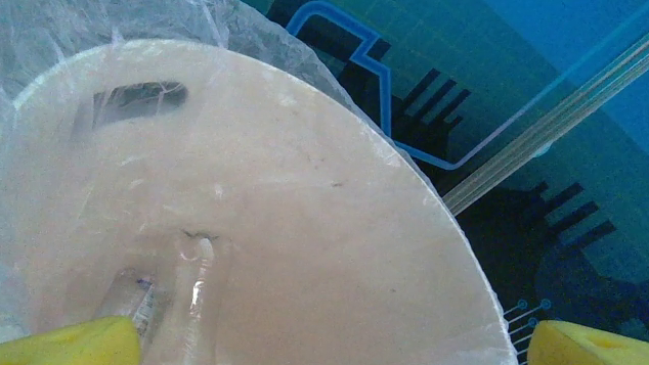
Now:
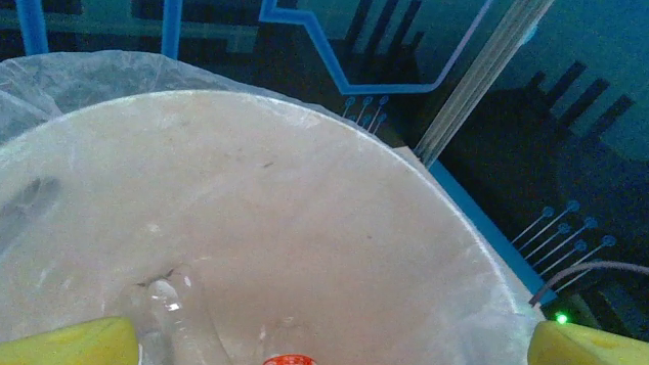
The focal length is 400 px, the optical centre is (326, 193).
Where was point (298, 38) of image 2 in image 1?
[371, 84]
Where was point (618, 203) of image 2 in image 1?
[584, 311]
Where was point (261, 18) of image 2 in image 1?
[351, 58]
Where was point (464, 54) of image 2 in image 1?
[486, 148]
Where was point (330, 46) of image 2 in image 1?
[390, 100]
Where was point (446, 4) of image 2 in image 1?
[488, 102]
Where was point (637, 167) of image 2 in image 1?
[607, 283]
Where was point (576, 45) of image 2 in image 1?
[579, 170]
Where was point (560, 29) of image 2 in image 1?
[569, 153]
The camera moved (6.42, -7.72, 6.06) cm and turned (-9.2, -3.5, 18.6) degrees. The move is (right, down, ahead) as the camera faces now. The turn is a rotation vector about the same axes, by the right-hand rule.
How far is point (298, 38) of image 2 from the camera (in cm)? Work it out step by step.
Same point in image 1: (371, 84)
Lens distortion: small
With the camera's turn undone = (371, 84) rotated by (9.2, 3.5, -18.6) degrees = (348, -2)
Shift in x = 348 - 298 = 50 px
Pixels from centre = 348 - 326 = 22 px
Depth = (focal length * move right - pixels from centre * move ahead) / shift = (400 * 6.42 - 22 * 6.06) / 50 = (2568 - 133.32) / 50 = 2434.68 / 50 = 48.7 cm
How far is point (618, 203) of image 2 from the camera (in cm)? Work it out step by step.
Same point in image 1: (584, 311)
Lens distortion: small
With the camera's turn undone = (584, 311) rotated by (9.2, 3.5, -18.6) degrees = (630, 155)
Shift in y = 155 - 203 = -48 px
Pixels from centre = 155 - 193 = -38 px
Depth = (focal length * move down - pixels from centre * move ahead) / shift = (400 * (-7.72) - (-38) * 6.06) / (-48) = (-3088 - (-230.28)) / (-48) = -2857.72 / (-48) = 59.5 cm
